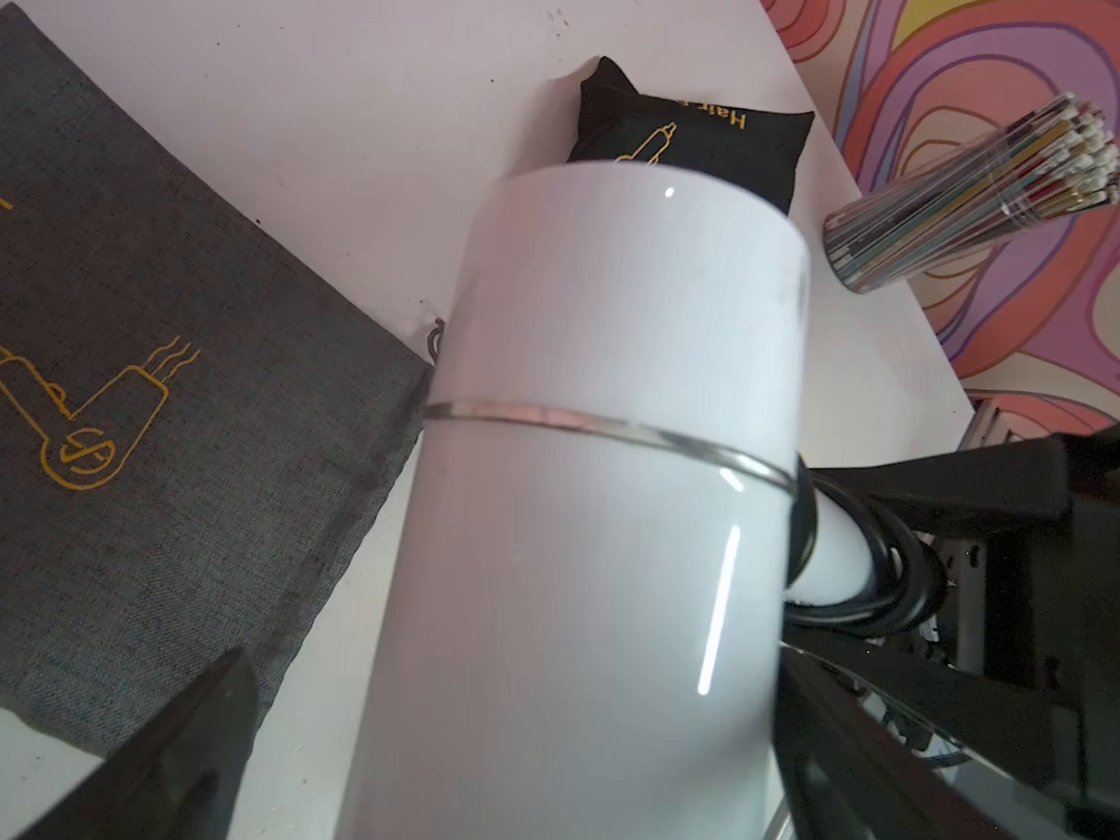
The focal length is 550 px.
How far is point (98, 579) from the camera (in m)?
0.216
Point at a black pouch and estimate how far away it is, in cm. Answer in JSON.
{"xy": [737, 145], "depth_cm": 37.8}
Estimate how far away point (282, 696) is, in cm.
24.2
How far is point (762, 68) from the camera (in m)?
0.568
